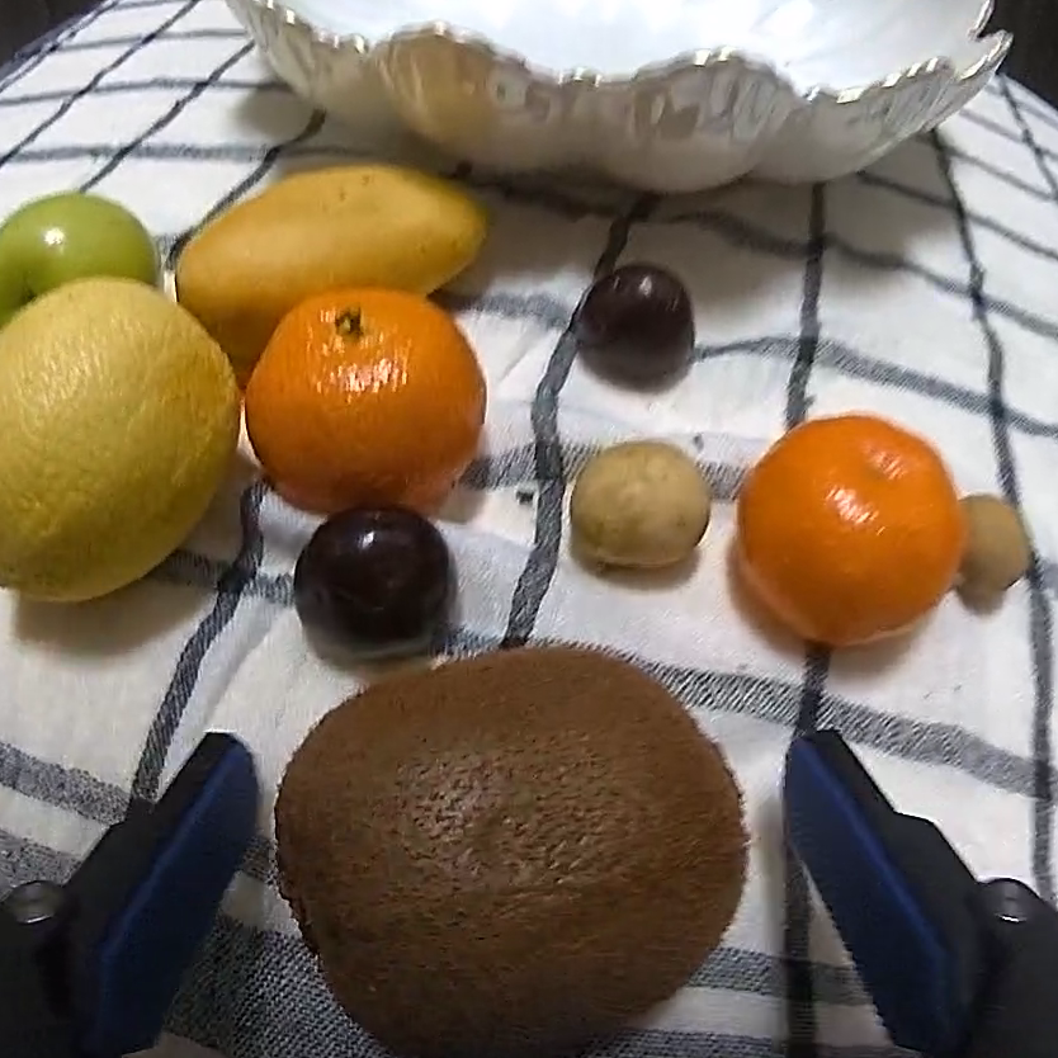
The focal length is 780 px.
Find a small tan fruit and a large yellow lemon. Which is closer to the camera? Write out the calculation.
Small tan fruit: at (642, 506), depth ≈ 14.3 cm
Large yellow lemon: at (90, 440), depth ≈ 11.4 cm
Depths: 11.4 < 14.3
Closer to the camera: large yellow lemon
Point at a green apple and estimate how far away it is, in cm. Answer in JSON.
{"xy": [65, 263], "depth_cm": 14.3}
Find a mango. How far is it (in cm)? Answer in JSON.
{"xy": [331, 244], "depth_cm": 16.0}
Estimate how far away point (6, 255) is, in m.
0.143
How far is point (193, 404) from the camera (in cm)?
12.8
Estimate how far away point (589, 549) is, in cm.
15.1
